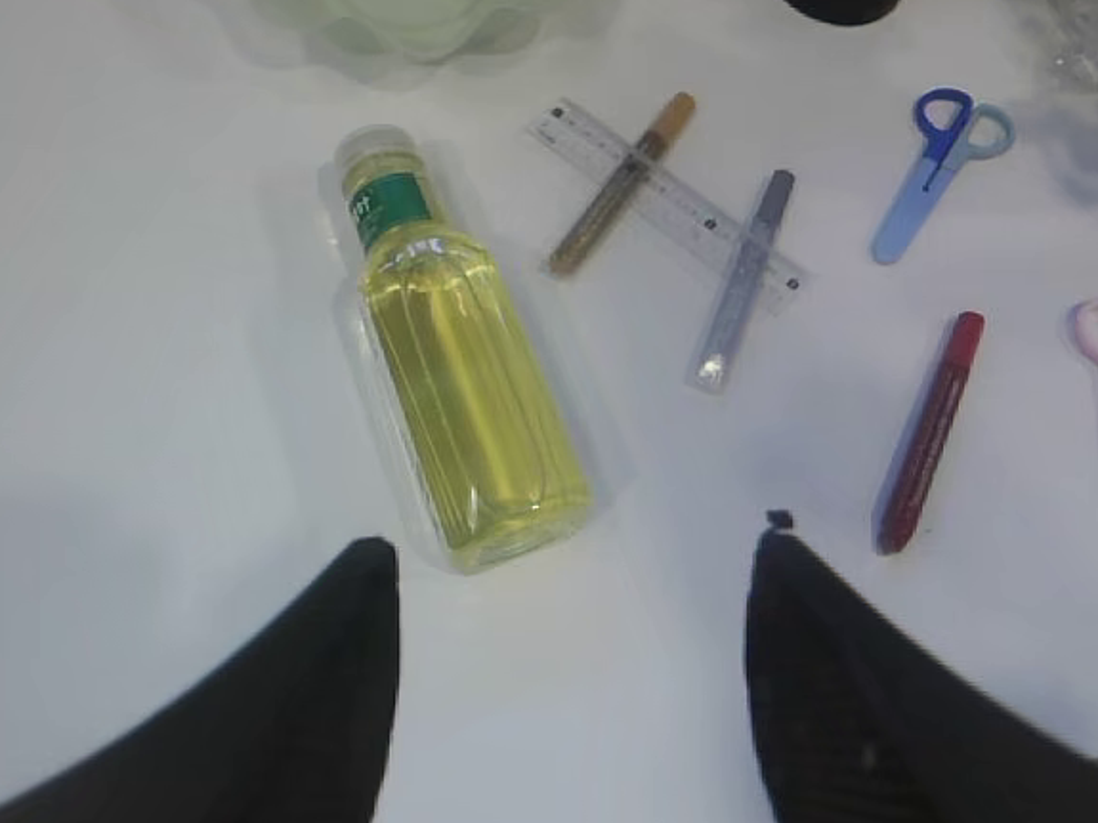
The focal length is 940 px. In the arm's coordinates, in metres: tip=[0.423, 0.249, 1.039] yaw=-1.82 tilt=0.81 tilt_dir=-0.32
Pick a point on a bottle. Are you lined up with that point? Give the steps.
Bottle: at (506, 487)
Going straight down, the gripper lands at: (514, 731)
Gap right in the picture ≈ -0.007 m
Gap up in the picture ≈ 0.081 m
Picture right, in the arm's axes = (cos(yaw), sin(yaw)) = (cos(-1.82), sin(-1.82)) = (-0.247, -0.969)
Picture up, in the arm's axes = (-sin(yaw), cos(yaw)) = (0.969, -0.247)
Move = gap right * picture right + gap up * picture up = -0.007 * (-0.247, -0.969) + 0.081 * (0.969, -0.247) = (0.080, -0.013) m
New position = tip + move = (0.423, 0.249) + (0.080, -0.013) = (0.503, 0.236) m
Length of the move = sqrt(0.080^2 + (-0.013)^2) = 0.081 m
Lined up (within 0.02 m)? 0.081 >= 0.02, so no
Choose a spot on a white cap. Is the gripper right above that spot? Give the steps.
White cap: at (375, 140)
Going straight down, the gripper lands at: (514, 731)
Gap right in the picture ≈ -0.071 m
Gap up in the picture ≈ 0.247 m
Picture right, in the arm's axes = (cos(yaw), sin(yaw)) = (cos(-1.82), sin(-1.82)) = (-0.247, -0.969)
Picture up, in the arm's axes = (-sin(yaw), cos(yaw)) = (0.969, -0.247)
Move = gap right * picture right + gap up * picture up = -0.071 * (-0.247, -0.969) + 0.247 * (0.969, -0.247) = (0.257, 0.008) m
New position = tip + move = (0.423, 0.249) + (0.257, 0.008) = (0.680, 0.257) m
Length of the move = sqrt(0.257^2 + 0.008^2) = 0.257 m
Lined up (within 0.02 m)? 0.257 >= 0.02, so no
